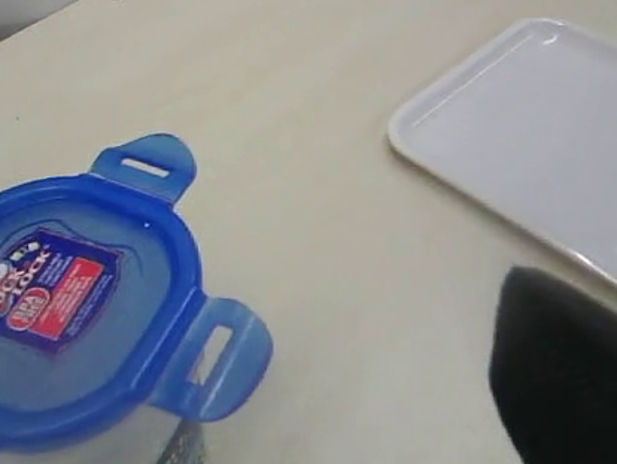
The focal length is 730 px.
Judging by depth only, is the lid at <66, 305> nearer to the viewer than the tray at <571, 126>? Yes.
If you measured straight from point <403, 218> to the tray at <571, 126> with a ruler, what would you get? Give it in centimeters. 13.5 centimeters.
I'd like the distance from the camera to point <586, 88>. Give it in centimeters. 50.7 centimeters.
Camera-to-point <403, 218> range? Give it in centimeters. 43.7 centimeters.
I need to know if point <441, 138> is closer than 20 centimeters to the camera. No.
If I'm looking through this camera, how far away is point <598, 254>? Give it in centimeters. 41.7 centimeters.
